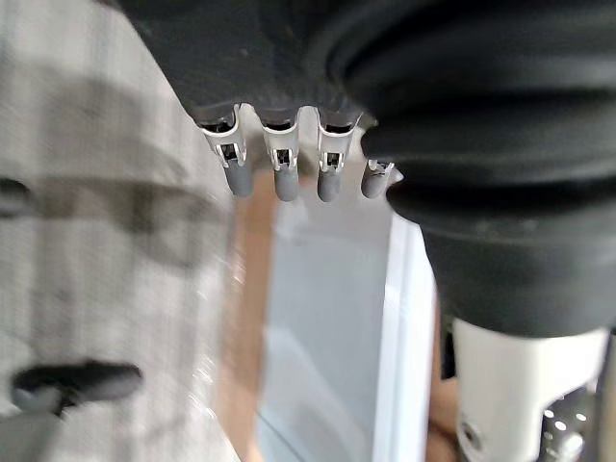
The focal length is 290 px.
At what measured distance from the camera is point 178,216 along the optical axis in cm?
55.1

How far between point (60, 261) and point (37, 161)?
0.510 feet

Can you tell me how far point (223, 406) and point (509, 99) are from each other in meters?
0.725

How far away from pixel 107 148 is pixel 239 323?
0.399 m

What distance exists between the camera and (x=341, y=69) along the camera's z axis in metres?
0.060

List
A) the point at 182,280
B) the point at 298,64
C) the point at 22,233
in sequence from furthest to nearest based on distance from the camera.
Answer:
the point at 182,280 → the point at 22,233 → the point at 298,64

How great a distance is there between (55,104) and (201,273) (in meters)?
0.353

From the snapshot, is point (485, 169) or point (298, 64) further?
point (298, 64)

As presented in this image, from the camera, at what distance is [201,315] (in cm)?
58.6

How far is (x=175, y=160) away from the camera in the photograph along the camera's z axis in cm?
54.3

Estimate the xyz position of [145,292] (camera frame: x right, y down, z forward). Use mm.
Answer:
(-310, 93, 529)

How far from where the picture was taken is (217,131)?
12.2 centimetres

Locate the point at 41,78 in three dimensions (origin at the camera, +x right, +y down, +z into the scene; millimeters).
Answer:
(-412, -244, 429)

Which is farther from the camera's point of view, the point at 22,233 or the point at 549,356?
the point at 22,233

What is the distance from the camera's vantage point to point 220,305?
60.7 cm

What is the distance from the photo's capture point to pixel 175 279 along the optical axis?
0.555 meters

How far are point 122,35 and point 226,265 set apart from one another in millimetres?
437

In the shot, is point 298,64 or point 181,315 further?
point 181,315

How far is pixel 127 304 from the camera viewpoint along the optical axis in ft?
1.690

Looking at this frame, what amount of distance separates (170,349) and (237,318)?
0.446ft

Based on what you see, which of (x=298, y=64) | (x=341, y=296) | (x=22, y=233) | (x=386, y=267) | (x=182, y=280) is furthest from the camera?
(x=182, y=280)

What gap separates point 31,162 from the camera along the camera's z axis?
16.98 inches

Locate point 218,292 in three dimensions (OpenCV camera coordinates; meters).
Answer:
(-0.204, 0.107, 0.601)
